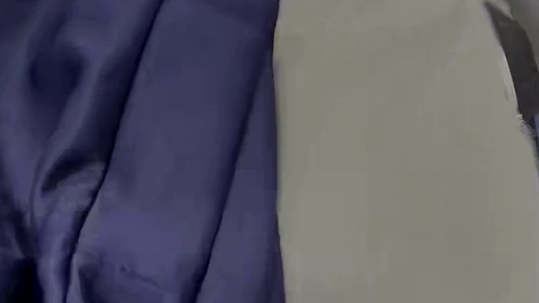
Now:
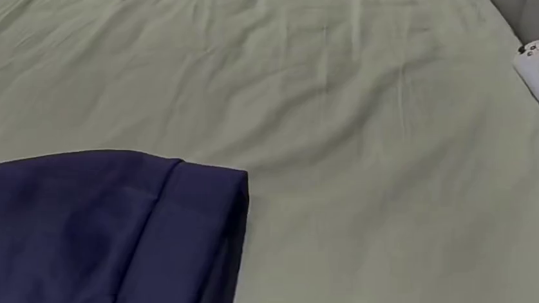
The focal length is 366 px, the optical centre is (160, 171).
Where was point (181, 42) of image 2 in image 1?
out of view
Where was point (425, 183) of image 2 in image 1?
out of view
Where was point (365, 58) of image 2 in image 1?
out of view
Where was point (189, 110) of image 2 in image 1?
out of view
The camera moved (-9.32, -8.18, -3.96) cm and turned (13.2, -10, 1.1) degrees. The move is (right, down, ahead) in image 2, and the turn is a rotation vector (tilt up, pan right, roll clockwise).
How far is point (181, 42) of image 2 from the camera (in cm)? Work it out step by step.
Same point in image 1: out of view, so can't triangulate
Depth ≈ 40.7 cm
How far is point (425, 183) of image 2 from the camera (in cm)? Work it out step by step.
Same point in image 1: out of view, so can't triangulate
Depth ≈ 25.5 cm
